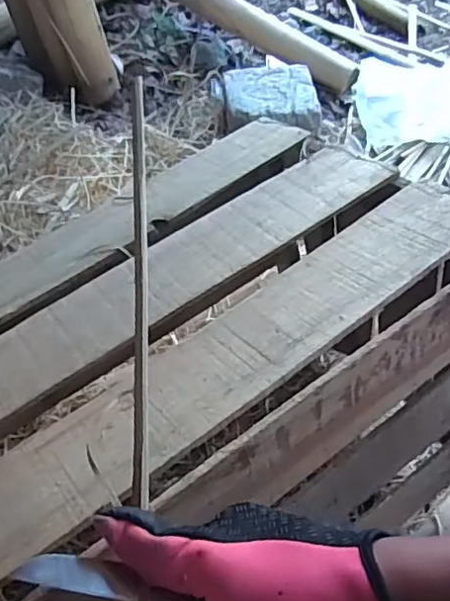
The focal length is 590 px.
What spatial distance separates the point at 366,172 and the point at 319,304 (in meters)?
0.19

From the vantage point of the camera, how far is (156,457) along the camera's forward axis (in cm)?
39.6

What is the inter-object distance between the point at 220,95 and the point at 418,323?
102.1 cm

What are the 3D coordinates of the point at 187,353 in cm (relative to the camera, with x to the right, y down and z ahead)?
(-2.9, 4.2, 46.5)

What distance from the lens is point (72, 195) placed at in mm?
1073

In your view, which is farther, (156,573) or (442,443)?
(442,443)

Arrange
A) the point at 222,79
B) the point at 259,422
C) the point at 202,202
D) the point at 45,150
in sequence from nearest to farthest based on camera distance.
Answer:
the point at 259,422, the point at 202,202, the point at 45,150, the point at 222,79

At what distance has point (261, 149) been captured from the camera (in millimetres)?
663

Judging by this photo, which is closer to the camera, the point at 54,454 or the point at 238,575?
the point at 238,575

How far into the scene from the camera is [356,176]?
1.932 ft

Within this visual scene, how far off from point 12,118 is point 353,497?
1018 millimetres

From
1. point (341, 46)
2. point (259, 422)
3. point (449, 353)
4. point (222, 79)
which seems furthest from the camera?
point (341, 46)

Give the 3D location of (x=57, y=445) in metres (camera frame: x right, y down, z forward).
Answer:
(-0.120, 0.104, 0.425)

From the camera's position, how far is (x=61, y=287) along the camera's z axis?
56.2cm

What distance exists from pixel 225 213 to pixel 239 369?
0.662ft

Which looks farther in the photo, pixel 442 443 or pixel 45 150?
pixel 45 150

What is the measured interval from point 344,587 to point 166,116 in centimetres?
123.2

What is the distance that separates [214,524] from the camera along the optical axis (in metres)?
0.29

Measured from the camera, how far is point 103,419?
0.43 meters

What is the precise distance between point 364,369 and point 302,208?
19.4 cm

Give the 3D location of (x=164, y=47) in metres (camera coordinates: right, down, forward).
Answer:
(-0.147, -0.620, 1.515)

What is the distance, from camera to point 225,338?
0.47 meters

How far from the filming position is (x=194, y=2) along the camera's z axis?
140.9 centimetres
